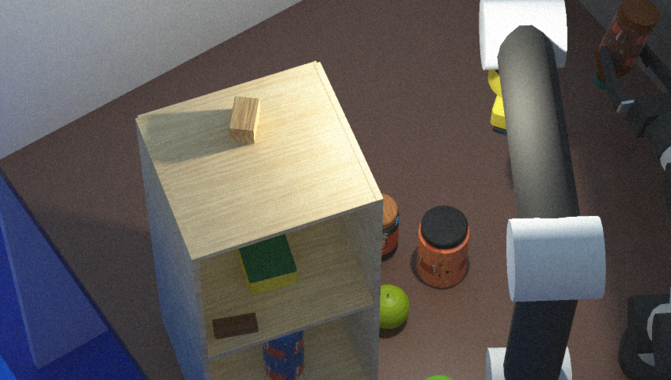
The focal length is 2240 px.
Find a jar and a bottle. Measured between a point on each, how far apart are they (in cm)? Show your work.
Jar: pixel (442, 246), depth ≈ 328.4 cm
Bottle: pixel (627, 36), depth ≈ 338.9 cm
Offset in the image plane ≈ 42.4 cm
Depth offset = 338.9 - 328.4 = 10.5 cm
Distance = sqrt(offset in the image plane^2 + depth offset^2) = sqrt(42.4^2 + 10.5^2) = 43.7 cm
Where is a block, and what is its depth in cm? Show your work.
Position in the image: (235, 325)
Opposite edges: (214, 329), (256, 322)
Size in pixels = sqrt((256 - 214)^2 + (329 - 322)^2) = 43 px
True size ≈ 5.8 cm
Distance = focal length * true size / size in pixels = 2240 * 5.8 / 43 = 302.1 cm
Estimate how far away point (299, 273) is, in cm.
308.6
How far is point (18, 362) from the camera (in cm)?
408.0
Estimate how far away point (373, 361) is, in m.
3.199
